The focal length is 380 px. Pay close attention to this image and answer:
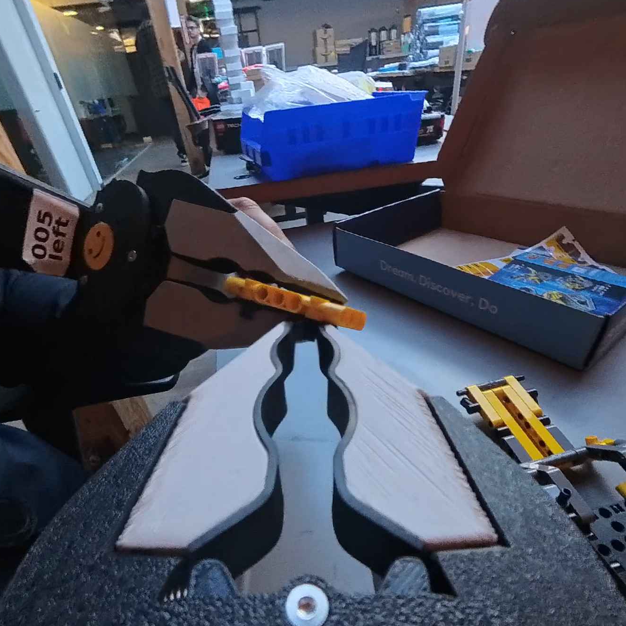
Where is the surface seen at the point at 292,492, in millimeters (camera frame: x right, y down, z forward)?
(-14, 124, 246)

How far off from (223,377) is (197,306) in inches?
3.22

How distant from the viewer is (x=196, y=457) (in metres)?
0.076

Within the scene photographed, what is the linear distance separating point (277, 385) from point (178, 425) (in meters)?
0.027

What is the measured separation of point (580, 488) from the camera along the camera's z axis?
23.1 cm

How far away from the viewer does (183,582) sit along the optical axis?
0.054m

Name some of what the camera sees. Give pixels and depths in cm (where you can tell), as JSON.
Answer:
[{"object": "open box", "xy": [543, 284]}, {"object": "beam", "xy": [295, 301], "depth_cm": 14.3}]

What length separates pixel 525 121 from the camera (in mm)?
560

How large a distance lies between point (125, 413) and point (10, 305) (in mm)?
713

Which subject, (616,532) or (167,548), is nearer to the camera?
(167,548)

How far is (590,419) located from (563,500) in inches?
4.84

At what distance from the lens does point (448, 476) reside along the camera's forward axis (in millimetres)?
72

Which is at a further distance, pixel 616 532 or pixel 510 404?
pixel 510 404

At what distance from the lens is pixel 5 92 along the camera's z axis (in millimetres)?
3609

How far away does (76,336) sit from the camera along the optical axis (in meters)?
0.342

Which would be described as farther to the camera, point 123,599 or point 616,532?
point 616,532

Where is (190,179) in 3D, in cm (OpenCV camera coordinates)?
(-5.8, -6.1, 18.9)

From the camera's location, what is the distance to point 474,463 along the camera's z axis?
0.247ft
